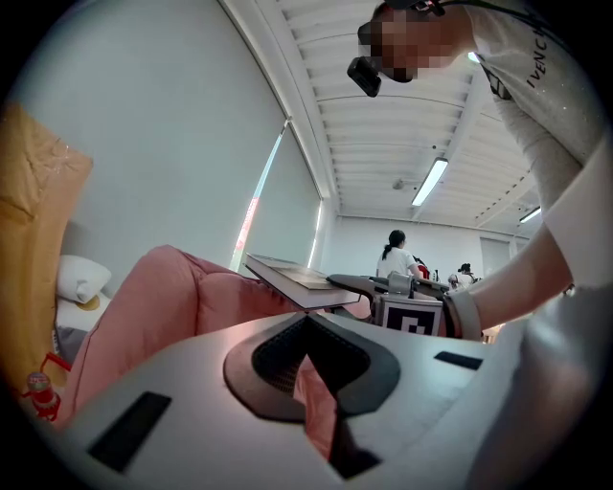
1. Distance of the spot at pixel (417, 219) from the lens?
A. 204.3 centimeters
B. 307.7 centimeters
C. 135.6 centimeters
B
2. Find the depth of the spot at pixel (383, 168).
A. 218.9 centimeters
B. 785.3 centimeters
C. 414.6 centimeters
A
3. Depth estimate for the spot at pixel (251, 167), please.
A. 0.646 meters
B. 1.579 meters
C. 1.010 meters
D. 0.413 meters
C
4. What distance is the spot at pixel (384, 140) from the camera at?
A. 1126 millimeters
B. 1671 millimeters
B
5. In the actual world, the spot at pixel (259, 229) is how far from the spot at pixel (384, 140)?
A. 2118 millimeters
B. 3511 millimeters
A
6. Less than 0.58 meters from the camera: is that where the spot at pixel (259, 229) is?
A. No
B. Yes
A
